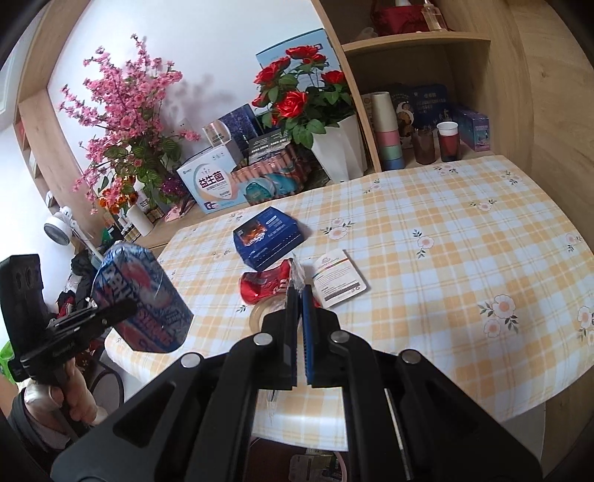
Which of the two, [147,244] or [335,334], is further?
[147,244]

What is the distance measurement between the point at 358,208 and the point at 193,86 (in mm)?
954

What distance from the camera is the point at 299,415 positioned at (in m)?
0.22

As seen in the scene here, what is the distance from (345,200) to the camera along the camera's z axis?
539mm

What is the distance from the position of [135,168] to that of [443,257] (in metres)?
1.30

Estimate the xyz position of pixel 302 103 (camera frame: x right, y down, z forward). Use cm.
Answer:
(0.9, -30.1, 45.1)

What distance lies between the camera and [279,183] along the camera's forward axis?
67.5 centimetres

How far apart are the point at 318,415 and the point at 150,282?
0.779 ft

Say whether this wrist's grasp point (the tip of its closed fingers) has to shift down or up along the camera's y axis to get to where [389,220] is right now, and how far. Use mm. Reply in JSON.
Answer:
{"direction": "up", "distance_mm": 70}

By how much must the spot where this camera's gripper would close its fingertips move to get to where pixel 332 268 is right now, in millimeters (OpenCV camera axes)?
(56, 14, 246)

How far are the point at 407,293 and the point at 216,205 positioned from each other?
79.9cm

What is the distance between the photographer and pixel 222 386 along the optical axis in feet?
0.18

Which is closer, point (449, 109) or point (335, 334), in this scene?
point (335, 334)

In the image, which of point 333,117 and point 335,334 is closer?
point 335,334

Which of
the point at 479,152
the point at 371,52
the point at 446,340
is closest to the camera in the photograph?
the point at 446,340

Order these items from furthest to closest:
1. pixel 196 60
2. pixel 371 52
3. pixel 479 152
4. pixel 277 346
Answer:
pixel 196 60
pixel 371 52
pixel 479 152
pixel 277 346

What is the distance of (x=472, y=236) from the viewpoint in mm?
310

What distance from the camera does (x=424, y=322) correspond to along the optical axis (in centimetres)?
25.1

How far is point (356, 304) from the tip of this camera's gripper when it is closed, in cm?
21.6

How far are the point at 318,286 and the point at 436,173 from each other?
0.42 m

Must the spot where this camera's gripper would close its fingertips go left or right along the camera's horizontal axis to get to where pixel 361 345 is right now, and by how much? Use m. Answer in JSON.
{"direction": "right", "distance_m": 0.022}

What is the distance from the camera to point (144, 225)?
1.16 metres

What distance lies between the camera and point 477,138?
1.632ft

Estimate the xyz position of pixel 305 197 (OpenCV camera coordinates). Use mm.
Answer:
(21, -113, 633)

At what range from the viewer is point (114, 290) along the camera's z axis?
0.16 m

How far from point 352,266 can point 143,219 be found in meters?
1.29

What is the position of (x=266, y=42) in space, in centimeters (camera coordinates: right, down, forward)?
(-12.4, -77.0, 65.2)
